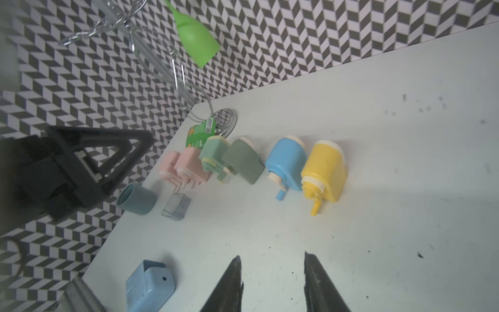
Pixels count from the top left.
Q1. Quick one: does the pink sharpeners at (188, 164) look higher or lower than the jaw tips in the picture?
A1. Higher

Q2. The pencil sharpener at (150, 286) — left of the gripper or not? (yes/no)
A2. Yes

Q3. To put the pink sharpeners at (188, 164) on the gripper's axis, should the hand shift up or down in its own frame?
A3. Down

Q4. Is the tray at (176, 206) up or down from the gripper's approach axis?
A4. Down

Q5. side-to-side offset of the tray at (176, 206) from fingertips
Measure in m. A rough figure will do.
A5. 0.21m to the left

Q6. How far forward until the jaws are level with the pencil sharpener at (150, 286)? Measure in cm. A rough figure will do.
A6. 12cm

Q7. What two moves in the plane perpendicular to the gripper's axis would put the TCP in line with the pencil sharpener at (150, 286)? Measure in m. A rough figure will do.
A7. 0.19m to the left, then 0.23m down

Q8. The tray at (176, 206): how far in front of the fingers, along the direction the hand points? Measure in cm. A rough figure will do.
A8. 29cm

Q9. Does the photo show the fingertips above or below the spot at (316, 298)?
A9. Above

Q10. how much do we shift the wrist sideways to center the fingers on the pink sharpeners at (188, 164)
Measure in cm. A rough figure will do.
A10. 18cm to the left

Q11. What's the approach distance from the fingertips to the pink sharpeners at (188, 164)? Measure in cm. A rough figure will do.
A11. 34cm

